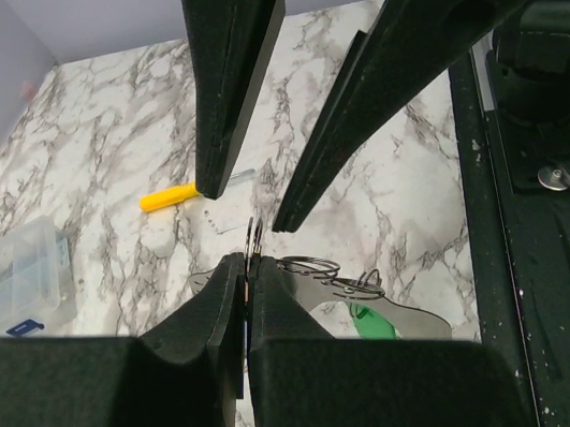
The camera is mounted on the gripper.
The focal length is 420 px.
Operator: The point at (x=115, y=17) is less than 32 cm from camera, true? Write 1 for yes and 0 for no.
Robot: 0
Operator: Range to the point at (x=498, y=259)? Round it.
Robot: 37 cm or so.
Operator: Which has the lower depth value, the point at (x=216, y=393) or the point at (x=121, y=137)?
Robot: The point at (x=216, y=393), by the look of it.
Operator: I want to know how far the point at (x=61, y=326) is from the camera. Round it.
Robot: Close to 45 cm.
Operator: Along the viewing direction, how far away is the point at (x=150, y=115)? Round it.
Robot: The camera is 62 cm from the point at (x=150, y=115).
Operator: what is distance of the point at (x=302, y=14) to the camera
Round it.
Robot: About 65 cm.
